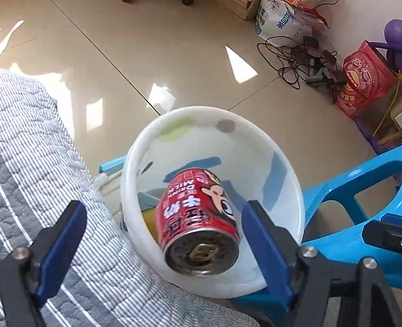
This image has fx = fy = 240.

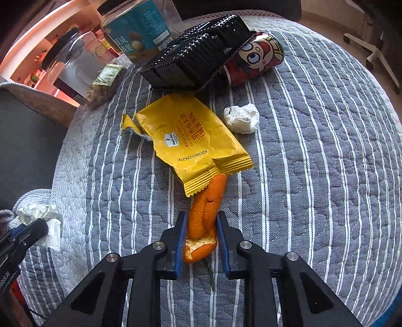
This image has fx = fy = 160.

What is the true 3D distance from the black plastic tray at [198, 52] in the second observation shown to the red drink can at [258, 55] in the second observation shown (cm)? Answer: About 6.9 cm
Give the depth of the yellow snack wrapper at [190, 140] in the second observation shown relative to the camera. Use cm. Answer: About 13.5 cm
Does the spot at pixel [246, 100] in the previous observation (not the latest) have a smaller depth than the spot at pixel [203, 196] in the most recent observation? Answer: No
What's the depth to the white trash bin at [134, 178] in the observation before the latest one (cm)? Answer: About 17.8 cm
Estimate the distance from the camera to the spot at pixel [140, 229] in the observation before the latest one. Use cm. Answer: About 16.2 cm
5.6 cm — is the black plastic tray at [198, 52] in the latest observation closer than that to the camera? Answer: No
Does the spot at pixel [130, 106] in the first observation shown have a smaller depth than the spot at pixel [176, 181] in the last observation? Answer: No
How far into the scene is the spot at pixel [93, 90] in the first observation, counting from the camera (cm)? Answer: About 57.6 cm
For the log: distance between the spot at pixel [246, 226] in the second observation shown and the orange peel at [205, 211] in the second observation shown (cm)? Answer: About 3.9 cm
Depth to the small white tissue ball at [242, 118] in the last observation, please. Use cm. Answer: About 12.5 cm
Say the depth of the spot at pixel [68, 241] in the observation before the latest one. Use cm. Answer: About 8.0 cm
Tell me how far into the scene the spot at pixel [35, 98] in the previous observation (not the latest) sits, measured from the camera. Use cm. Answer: About 23.6 cm
